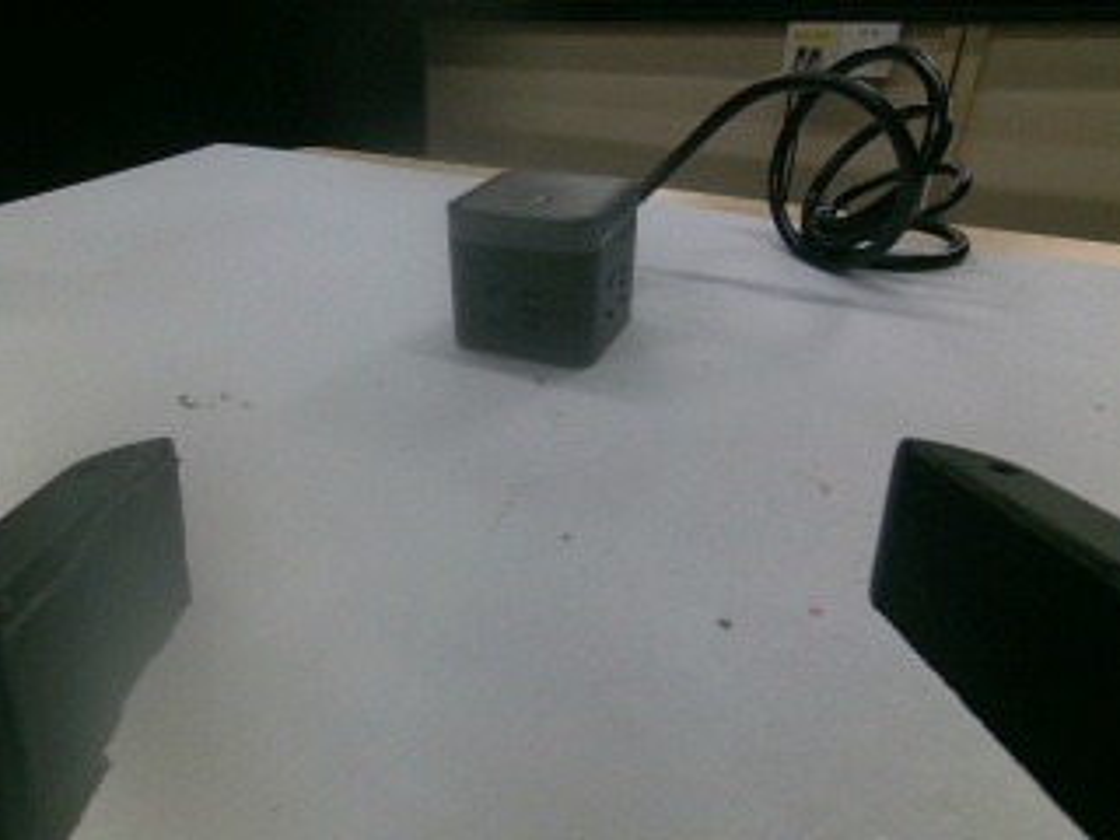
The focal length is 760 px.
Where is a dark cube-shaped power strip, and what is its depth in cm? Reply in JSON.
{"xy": [544, 225], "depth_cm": 26.1}
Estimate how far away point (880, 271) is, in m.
0.346
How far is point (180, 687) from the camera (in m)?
0.170
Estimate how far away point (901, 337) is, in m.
0.289
